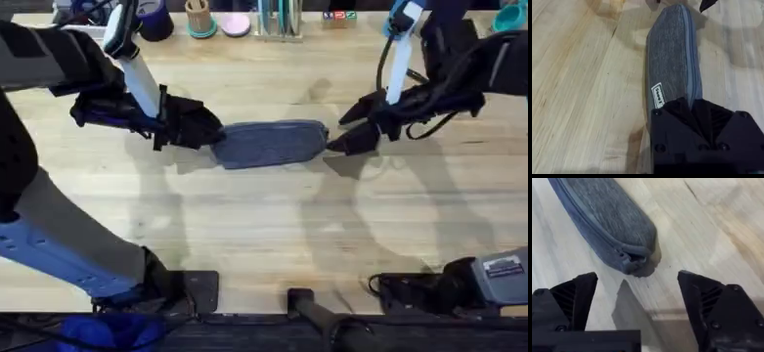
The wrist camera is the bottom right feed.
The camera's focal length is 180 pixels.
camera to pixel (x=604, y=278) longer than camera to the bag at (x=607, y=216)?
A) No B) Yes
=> B
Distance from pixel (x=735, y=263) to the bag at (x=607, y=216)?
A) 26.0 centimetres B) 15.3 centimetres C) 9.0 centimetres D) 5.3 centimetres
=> B
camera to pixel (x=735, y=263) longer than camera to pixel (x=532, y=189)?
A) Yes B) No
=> B
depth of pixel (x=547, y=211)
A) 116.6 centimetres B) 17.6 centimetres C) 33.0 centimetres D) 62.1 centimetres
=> C
